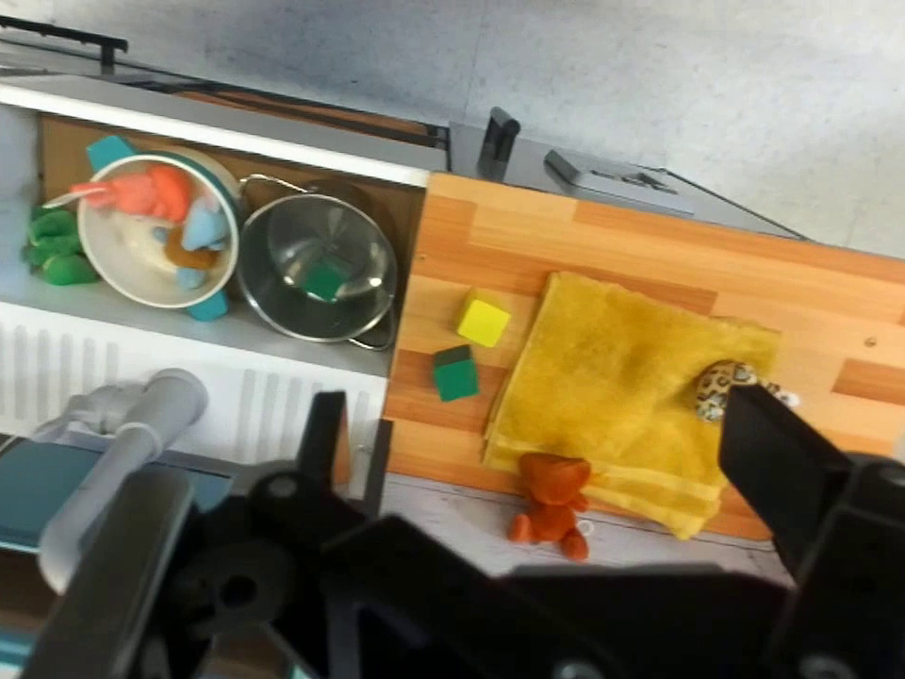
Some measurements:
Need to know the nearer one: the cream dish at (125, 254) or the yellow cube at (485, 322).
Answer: yellow cube
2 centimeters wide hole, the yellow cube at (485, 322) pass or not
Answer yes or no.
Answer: no
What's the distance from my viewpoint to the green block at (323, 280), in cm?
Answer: 59.6
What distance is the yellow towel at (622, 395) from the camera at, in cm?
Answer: 52.5
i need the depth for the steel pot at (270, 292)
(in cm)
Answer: 57.1
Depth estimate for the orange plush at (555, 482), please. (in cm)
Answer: 52.0
